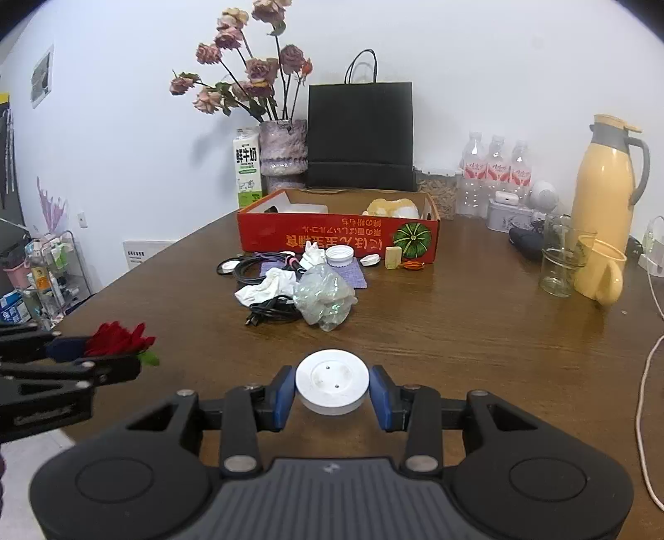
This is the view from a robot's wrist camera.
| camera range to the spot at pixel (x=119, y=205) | 1092 millimeters |
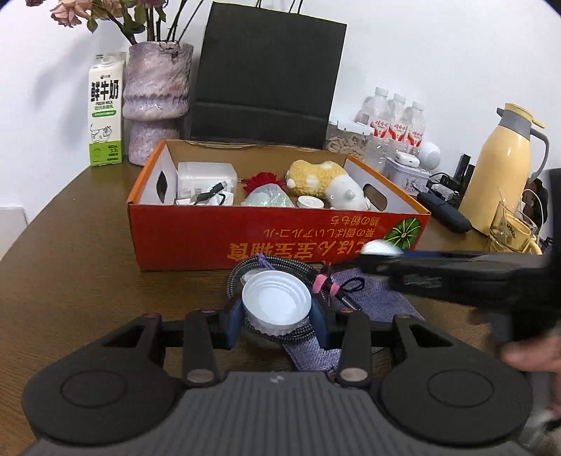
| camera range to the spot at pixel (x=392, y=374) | 57 millimeters |
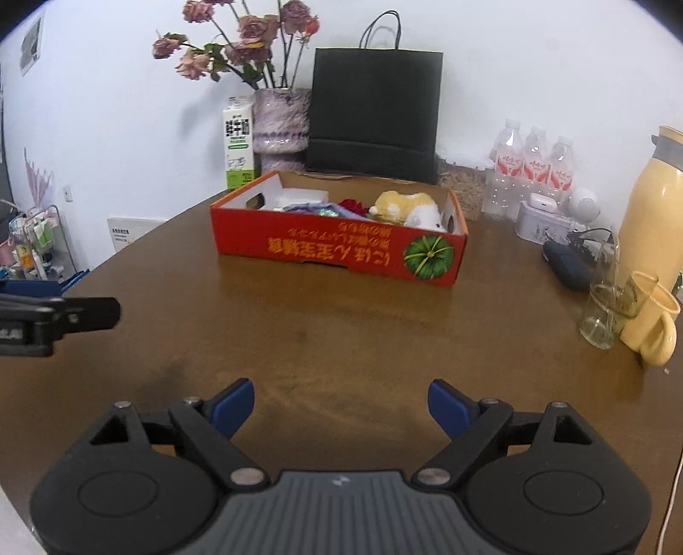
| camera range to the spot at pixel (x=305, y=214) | 355 millimeters |
